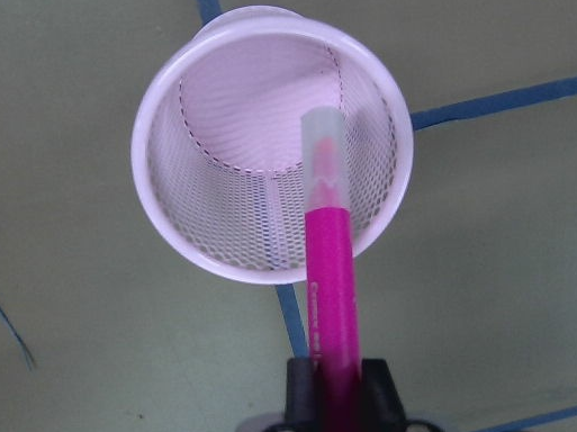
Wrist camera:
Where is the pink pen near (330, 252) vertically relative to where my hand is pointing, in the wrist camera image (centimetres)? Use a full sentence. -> For the arm to point straight at the pink pen near (330, 252), its up/down shift in the gripper's own frame is 4.1 cm up.
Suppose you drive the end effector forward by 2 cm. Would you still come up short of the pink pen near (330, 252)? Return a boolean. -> false
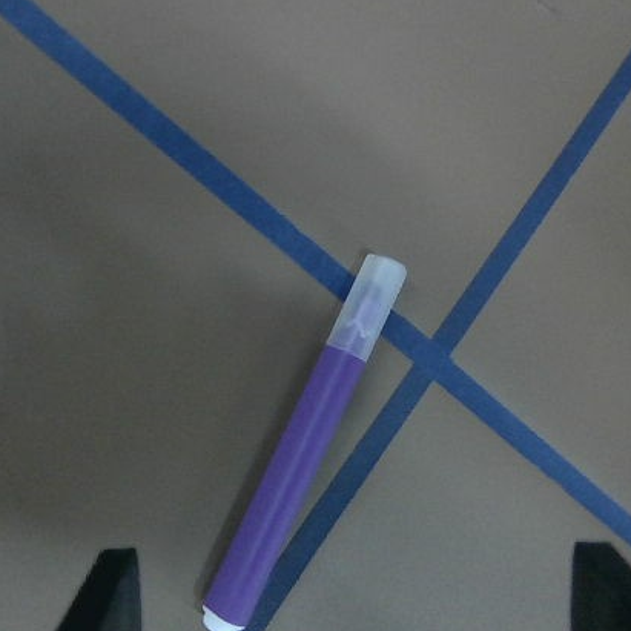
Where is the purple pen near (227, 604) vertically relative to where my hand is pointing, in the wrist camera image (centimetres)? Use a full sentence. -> For the arm to point straight at the purple pen near (227, 604), its up/down shift in the gripper's own frame is 4.5 cm down.
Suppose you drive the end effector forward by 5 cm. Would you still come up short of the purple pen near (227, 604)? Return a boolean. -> true
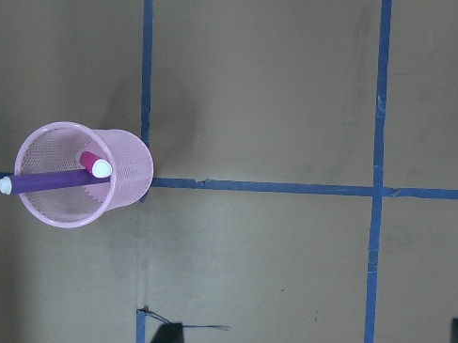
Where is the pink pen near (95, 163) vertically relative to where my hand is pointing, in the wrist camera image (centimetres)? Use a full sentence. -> For the arm to point straight at the pink pen near (95, 163), its up/down shift in the gripper's own frame is 4.4 cm up.
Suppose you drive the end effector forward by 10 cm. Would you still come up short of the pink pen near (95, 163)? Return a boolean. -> true
